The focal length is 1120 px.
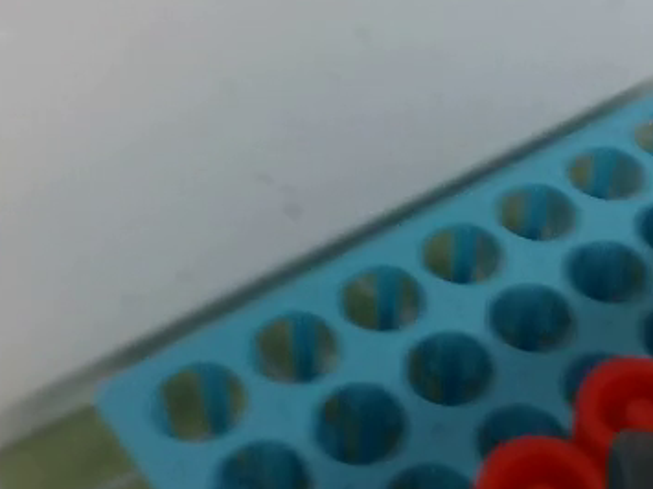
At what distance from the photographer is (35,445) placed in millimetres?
402

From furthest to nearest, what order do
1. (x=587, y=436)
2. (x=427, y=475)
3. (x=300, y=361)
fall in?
1. (x=300, y=361)
2. (x=427, y=475)
3. (x=587, y=436)

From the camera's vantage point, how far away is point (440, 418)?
0.32 m

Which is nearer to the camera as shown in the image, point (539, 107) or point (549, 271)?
point (549, 271)

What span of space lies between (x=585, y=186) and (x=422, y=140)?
2.43 inches

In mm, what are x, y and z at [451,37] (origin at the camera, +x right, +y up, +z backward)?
(43, 71, -378)

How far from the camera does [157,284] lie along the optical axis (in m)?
0.38

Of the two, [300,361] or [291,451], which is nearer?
[291,451]

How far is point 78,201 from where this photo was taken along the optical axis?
337mm

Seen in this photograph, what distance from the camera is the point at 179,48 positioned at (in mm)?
319

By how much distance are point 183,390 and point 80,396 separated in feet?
0.22

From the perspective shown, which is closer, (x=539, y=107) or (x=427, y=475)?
(x=427, y=475)

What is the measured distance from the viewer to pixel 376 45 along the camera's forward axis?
1.181 ft

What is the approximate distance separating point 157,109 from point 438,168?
0.13 meters

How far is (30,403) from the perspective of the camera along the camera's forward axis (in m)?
0.39

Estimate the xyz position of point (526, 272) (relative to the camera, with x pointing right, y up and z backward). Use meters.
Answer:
(0.064, -0.009, -0.352)

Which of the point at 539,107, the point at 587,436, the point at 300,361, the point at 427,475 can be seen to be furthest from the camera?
the point at 539,107

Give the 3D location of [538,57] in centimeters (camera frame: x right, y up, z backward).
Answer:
(7.9, 7.0, -41.3)

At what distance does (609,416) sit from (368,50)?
0.498ft

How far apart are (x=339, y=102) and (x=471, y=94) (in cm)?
6.0

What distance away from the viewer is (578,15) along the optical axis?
410mm

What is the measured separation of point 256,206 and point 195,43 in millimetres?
76

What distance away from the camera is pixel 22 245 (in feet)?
1.11
